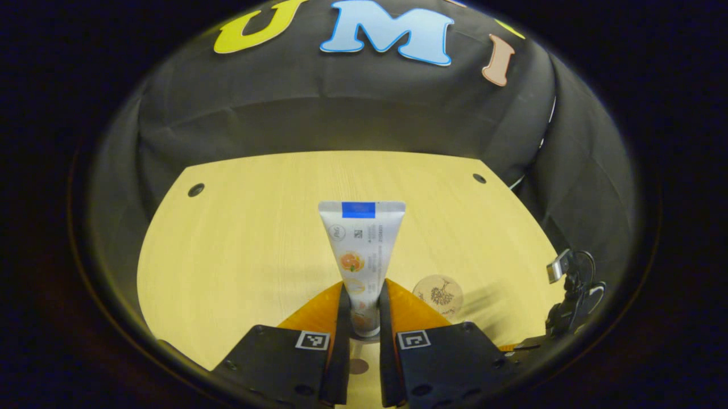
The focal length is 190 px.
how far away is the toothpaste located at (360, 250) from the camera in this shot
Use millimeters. About 88 millimeters from the camera.
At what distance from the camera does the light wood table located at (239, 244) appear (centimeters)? Estimated at 24.7 centimeters.
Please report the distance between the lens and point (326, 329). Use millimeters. The depth is 73 millimeters.
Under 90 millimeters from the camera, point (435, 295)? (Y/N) N
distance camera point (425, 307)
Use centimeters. Somewhere near 9.6 centimeters.
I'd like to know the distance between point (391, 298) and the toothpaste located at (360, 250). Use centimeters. Estimated: 5.8 centimeters.
